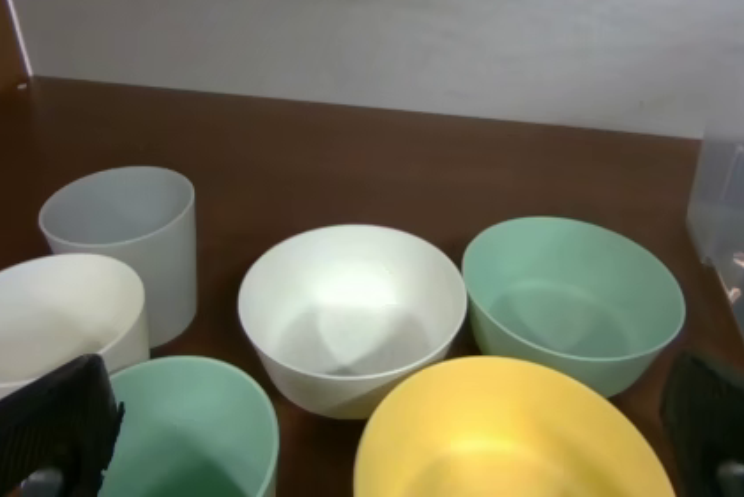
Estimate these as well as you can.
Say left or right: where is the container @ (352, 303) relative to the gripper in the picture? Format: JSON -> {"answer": "left"}
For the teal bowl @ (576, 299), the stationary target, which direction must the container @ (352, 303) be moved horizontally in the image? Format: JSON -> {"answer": "right"}
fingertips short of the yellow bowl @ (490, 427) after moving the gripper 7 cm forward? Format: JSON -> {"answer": true}
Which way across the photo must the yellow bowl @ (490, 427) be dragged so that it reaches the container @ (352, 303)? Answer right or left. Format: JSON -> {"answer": "left"}
